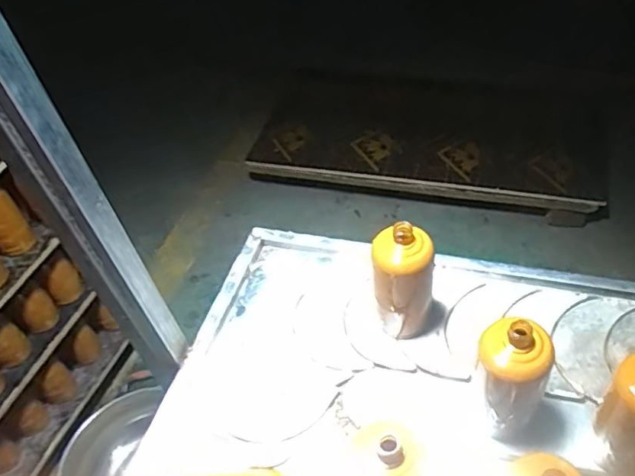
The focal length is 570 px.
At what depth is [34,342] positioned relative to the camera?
137.6 centimetres

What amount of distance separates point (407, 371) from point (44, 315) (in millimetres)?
955

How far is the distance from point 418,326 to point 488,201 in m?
1.107

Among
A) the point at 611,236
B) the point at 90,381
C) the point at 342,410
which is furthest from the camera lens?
the point at 611,236

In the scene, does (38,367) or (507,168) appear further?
(507,168)

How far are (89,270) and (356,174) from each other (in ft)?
4.301

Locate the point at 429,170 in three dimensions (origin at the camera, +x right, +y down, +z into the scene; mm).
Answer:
(372, -219, 1841)

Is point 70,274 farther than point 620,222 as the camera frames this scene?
No

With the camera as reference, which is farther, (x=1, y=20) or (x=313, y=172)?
(x=313, y=172)

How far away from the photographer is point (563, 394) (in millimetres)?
699

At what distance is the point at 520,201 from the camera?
1772 millimetres

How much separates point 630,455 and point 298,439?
40.7 cm

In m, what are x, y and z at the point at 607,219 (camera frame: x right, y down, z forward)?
(0.978, -0.065, 1.796)

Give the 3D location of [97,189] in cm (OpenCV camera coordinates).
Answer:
(-21.9, -4.7, 63.0)

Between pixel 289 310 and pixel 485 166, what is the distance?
1164mm

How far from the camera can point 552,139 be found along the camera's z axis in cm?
199.6

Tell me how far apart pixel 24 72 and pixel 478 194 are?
58.39 inches

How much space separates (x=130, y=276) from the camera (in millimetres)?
700

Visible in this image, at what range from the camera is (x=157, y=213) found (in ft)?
7.026

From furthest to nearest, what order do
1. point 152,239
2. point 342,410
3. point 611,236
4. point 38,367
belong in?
point 152,239 > point 611,236 > point 38,367 > point 342,410

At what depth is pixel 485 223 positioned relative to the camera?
1818 millimetres

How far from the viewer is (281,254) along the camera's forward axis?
3.141 ft

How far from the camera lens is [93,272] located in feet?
2.232
